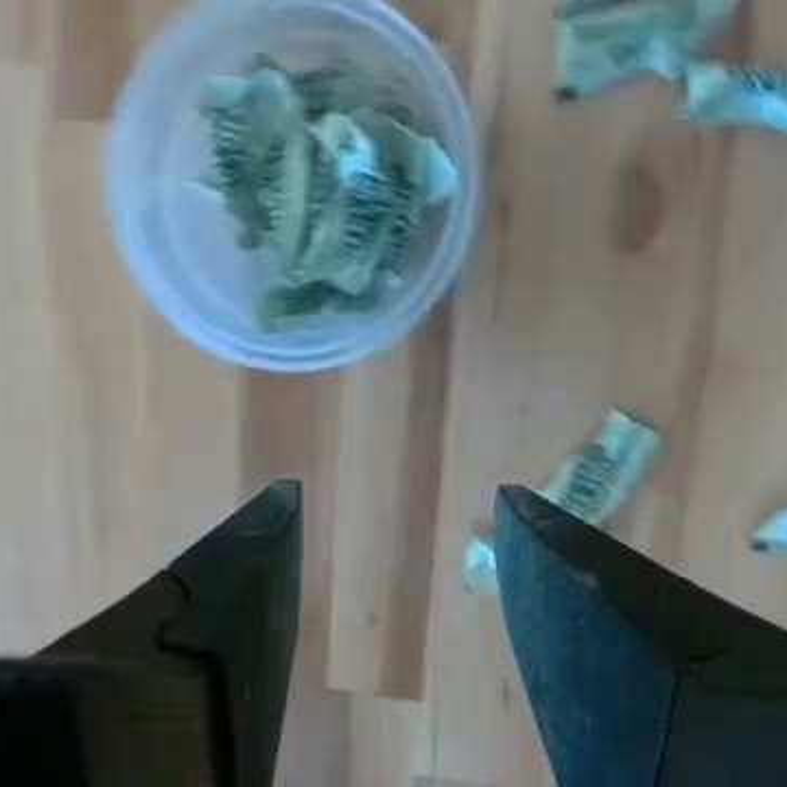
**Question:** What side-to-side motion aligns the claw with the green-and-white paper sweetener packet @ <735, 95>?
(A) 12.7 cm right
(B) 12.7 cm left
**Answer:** A

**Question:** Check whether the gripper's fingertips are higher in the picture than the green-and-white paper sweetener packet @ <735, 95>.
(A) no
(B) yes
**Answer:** A

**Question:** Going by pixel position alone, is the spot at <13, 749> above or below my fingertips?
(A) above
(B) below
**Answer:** B

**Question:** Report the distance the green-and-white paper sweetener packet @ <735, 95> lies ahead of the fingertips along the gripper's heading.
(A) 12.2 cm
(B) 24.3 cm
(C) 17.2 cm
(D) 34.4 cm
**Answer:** C

